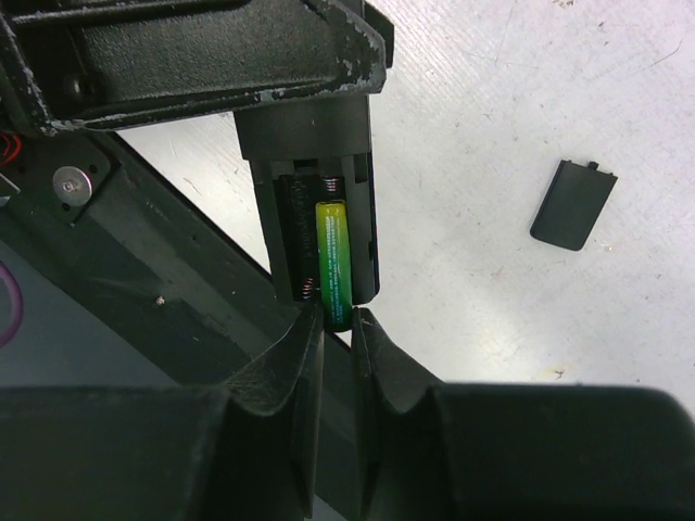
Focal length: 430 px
point 438,338 distance from lens = 339 mm.
point 356,77 farther than point 106,505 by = 75 mm.
measured depth of point 73,104 = 100 mm.
foreground pick, point 586,242 vs point 110,297 = Point 586,242.
point 367,365 z-depth = 90 mm.
